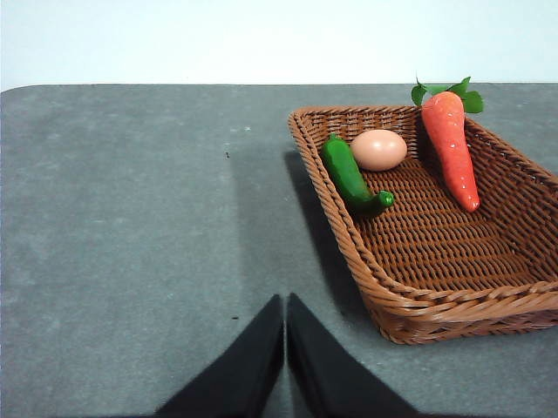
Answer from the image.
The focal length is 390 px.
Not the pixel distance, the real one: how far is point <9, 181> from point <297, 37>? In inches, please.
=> roughly 19.8 in
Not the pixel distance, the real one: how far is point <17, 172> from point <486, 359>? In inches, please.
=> roughly 18.6 in
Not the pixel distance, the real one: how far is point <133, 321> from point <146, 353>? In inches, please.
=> roughly 1.1 in
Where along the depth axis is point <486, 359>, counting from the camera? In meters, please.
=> roughly 0.254 m
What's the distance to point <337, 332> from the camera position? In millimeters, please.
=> roughly 266 mm
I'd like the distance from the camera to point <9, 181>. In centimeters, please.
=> roughly 41.1 cm
